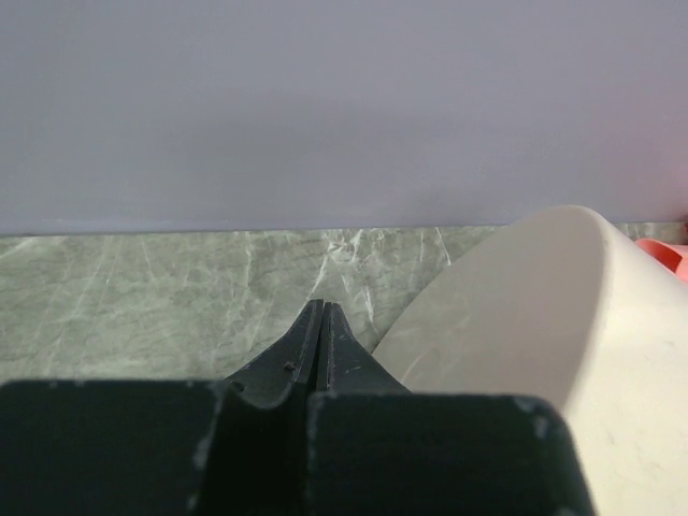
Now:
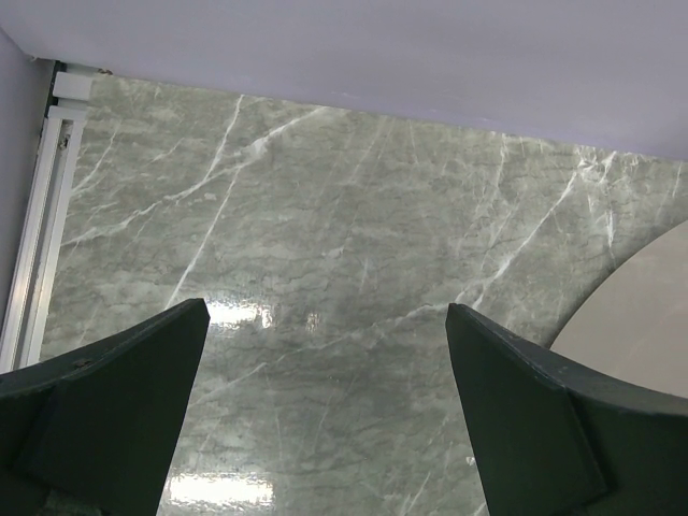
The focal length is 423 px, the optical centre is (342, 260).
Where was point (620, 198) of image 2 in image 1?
[374, 272]
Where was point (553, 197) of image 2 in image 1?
[307, 285]
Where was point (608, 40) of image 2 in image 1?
[282, 149]
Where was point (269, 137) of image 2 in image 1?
out of view
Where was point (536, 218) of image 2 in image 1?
[294, 310]
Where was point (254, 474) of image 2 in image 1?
out of view
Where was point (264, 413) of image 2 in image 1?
out of view
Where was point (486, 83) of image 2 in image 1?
[196, 194]
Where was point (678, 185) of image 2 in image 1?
[424, 250]
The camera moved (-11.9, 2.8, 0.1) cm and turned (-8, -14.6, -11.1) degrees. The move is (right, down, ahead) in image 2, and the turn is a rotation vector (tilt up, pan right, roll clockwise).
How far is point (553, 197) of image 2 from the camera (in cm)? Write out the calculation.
In image 1: (307, 285)
Lens distortion: small
Corrected for the turn = (307, 285) rotated by (8, 14.6, 11.1) degrees = (417, 229)
Shift in x = 417 − 553 = -136 px
Pixels from centre = 417 − 342 = 75 px
Depth = (focal length × move right − pixels from centre × move ahead) ÷ shift = (423 × (-11.9) − 75 × 0.1) ÷ (-136) = (-5033.7 − 7.5) ÷ (-136) = -5041.2 ÷ (-136) = 37.1 cm
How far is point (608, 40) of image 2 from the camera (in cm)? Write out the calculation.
In image 1: (282, 149)
Lens distortion: small
Corrected for the turn = (282, 149) rotated by (8, 14.6, 11.1) degrees = (419, 83)
Shift in x = 419 − 608 = -189 px
Pixels from centre = 419 − 342 = 77 px
Depth = (focal length × move right − pixels from centre × move ahead) ÷ shift = (423 × (-11.9) − 77 × 0.1) ÷ (-189) = (-5033.7 − 7.7) ÷ (-189) = -5041.4 ÷ (-189) = 26.7 cm
